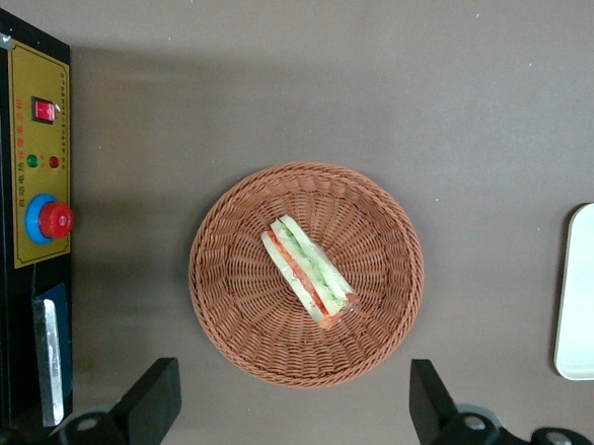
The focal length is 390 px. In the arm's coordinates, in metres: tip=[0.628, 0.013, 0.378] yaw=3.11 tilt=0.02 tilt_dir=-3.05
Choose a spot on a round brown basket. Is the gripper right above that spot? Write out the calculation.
Round brown basket: at (233, 326)
Spot straight below the gripper: (310, 240)
Offset right in the image ≈ -0.105 m
Offset up in the image ≈ -0.122 m
Image right, in the arm's axes = (cos(yaw), sin(yaw)) = (cos(3.11), sin(3.11)) = (-1.000, 0.032)
Image up, in the arm's axes = (-sin(yaw), cos(yaw)) = (-0.032, -1.000)
Move = offset right * image right + offset up * image up = -0.105 * (-1.000, 0.032) + (-0.122) * (-0.032, -1.000) = (0.109, 0.119) m
Goal = tip + move = (0.628, 0.013) + (0.109, 0.119) = (0.737, 0.132) m
Distance to move = sqrt(0.109^2 + 0.119^2) = 0.161 m
Lined up (within 0.02 m)? 0.161 >= 0.02, so no
